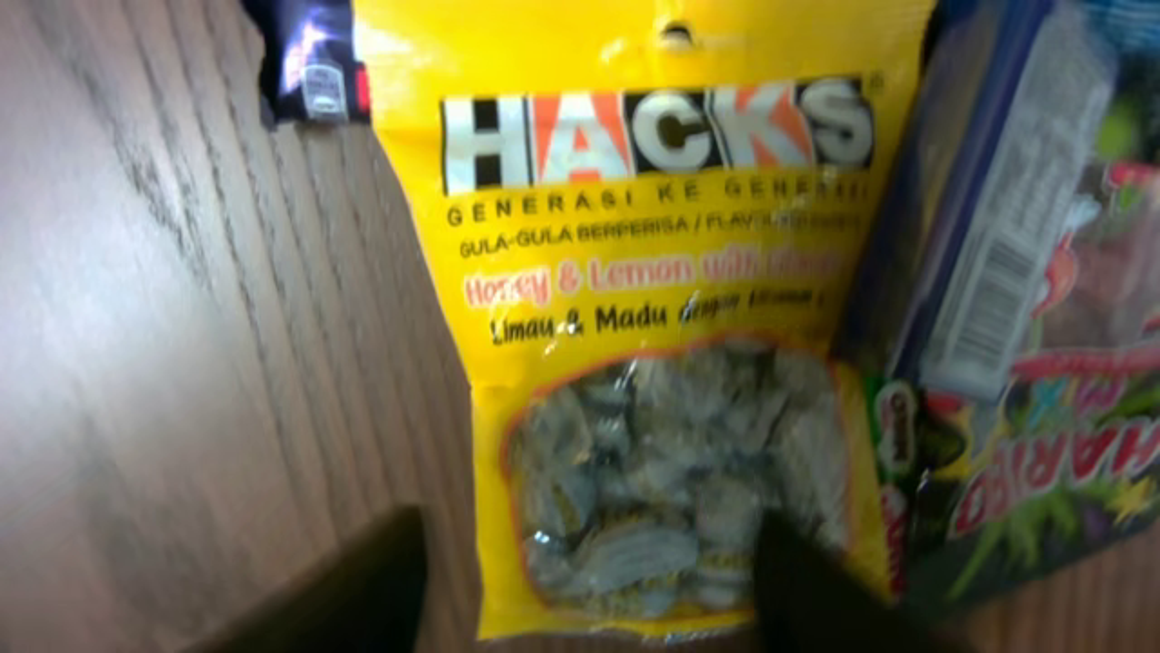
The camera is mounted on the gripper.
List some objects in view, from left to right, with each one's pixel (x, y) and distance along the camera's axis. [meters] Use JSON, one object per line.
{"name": "dark blue packet", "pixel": [312, 69], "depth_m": 0.112}
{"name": "yellow candy bag", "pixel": [642, 227], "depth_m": 0.110}
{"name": "dark blue packet", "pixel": [1012, 102], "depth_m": 0.105}

